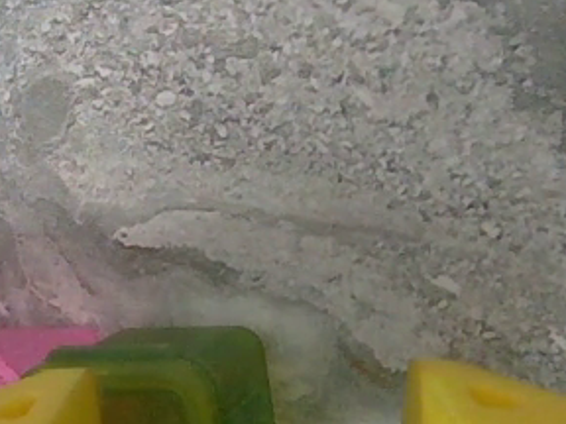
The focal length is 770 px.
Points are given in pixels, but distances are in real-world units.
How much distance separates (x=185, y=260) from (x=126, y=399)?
2.5 cm

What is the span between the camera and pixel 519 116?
3.76 inches

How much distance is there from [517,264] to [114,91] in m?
0.064

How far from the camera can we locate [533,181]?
96 millimetres

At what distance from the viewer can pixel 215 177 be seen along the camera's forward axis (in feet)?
0.373

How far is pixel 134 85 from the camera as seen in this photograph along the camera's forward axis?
117mm

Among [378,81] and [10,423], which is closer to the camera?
[10,423]

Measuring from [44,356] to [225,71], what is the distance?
49 millimetres

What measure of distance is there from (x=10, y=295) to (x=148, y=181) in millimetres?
36

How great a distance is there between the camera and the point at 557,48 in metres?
0.092

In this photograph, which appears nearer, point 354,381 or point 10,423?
point 10,423

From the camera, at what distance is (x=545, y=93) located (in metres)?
0.094

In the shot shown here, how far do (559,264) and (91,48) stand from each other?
0.075 m

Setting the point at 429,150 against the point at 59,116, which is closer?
the point at 429,150

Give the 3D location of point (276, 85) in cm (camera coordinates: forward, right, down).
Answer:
(10.8, -0.1, -1.8)

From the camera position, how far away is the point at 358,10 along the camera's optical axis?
0.331 ft

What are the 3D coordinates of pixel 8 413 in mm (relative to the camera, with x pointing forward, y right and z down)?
(82, -29, 21)

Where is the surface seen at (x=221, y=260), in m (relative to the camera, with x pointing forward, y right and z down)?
(0.116, -0.009, 0.007)

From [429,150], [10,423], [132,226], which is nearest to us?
[10,423]

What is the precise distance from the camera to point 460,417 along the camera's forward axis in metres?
0.079

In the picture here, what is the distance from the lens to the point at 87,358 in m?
0.104

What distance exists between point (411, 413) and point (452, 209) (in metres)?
0.026

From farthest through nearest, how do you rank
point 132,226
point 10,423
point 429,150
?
point 132,226
point 429,150
point 10,423
